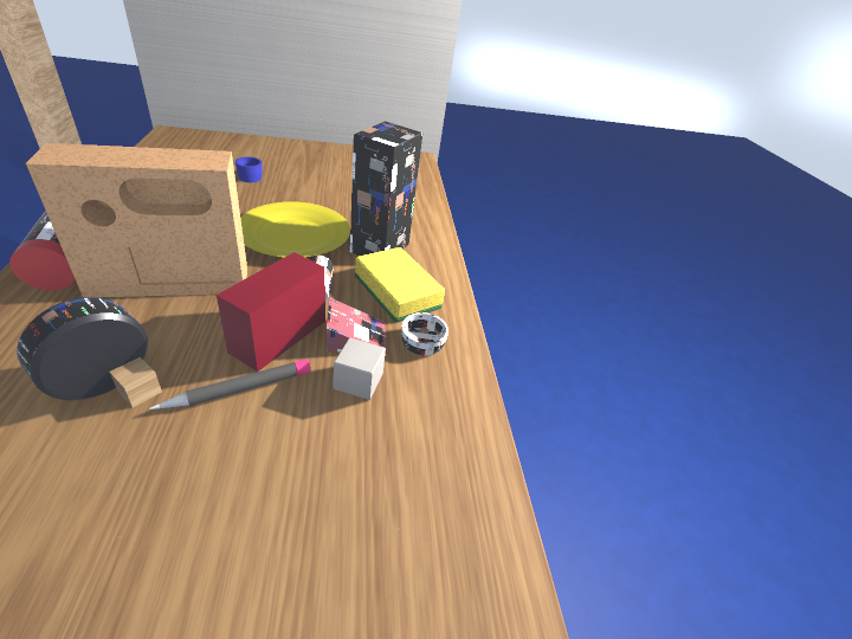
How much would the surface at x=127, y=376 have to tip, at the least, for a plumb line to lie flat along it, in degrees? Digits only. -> 90
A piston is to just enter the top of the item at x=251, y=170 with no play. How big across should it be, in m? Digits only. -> 0.034
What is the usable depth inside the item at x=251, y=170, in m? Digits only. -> 0.023
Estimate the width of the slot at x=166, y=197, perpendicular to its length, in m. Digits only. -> 0.038
